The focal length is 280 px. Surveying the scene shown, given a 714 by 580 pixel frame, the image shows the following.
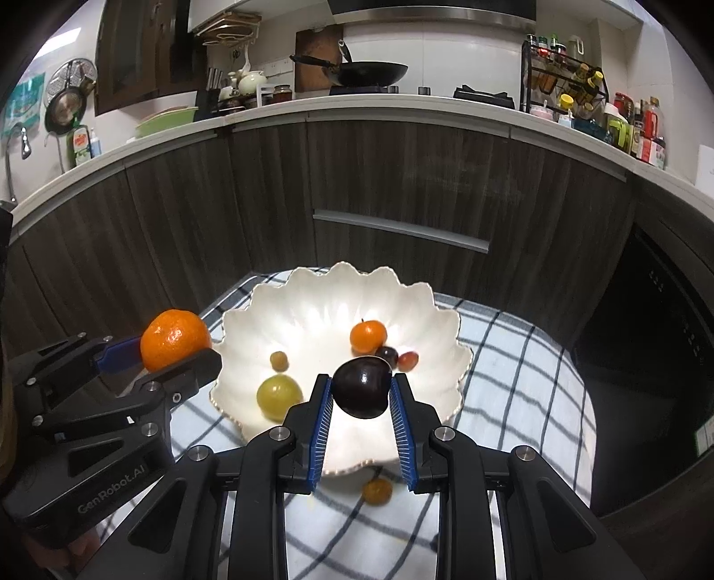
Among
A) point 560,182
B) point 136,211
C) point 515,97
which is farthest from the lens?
point 515,97

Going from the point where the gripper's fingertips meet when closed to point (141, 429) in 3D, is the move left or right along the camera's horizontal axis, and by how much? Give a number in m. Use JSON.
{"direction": "left", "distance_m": 0.075}

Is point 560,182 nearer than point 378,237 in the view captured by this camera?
Yes

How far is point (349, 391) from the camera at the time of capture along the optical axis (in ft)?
0.355

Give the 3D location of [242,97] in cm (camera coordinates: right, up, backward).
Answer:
(-62.9, 111.7, -104.4)

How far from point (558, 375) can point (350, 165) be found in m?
0.748

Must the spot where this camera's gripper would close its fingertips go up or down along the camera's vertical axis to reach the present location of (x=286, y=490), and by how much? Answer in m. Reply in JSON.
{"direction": "down", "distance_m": 0.017}

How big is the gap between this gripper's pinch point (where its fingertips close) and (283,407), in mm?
154

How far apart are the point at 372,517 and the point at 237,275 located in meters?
1.169

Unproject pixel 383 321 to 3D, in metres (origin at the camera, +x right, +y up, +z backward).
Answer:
(0.032, -0.018, -0.377)

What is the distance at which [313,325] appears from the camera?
380mm

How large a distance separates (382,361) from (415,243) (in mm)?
748

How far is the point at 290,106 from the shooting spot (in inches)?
25.90

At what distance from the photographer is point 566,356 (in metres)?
0.327

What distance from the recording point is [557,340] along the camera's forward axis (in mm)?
781

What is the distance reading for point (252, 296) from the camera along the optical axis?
343 millimetres

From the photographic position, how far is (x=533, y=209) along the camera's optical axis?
59.5 cm

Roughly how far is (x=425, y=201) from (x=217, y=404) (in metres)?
0.716

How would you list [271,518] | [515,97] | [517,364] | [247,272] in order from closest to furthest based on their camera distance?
1. [271,518]
2. [517,364]
3. [515,97]
4. [247,272]

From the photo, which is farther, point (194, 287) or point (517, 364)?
point (194, 287)

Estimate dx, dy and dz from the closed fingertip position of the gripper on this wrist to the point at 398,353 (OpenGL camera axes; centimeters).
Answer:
(4.7, -2.1, -21.7)

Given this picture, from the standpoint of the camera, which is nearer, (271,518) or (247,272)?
(271,518)

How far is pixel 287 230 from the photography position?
0.998 meters

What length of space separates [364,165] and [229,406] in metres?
0.726

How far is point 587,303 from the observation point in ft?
2.141

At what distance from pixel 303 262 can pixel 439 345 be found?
848 millimetres

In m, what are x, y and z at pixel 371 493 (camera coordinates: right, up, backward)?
(0.009, -0.162, -0.201)
